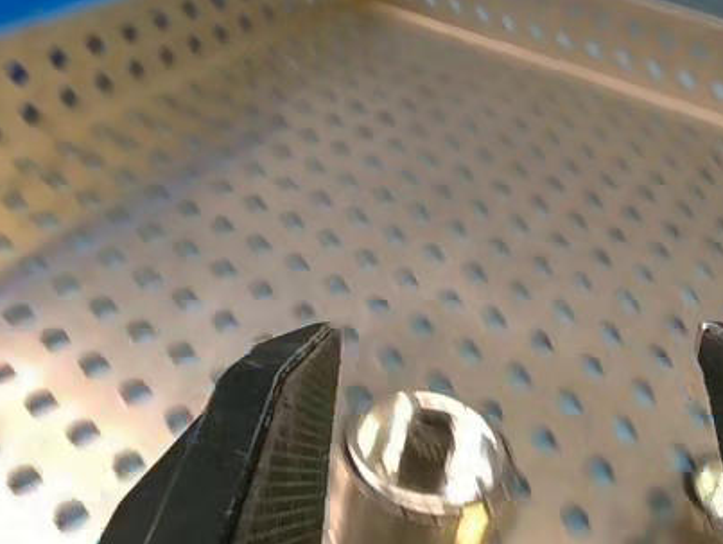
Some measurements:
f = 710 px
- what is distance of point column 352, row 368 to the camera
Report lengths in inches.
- Maybe 7.4 in.
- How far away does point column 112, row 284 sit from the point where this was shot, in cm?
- Approximately 20.9 cm.
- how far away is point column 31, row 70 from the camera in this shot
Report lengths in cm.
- About 24.4 cm.
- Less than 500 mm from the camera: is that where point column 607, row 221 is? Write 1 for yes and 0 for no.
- 1
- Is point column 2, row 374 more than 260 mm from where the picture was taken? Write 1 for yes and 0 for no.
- 0
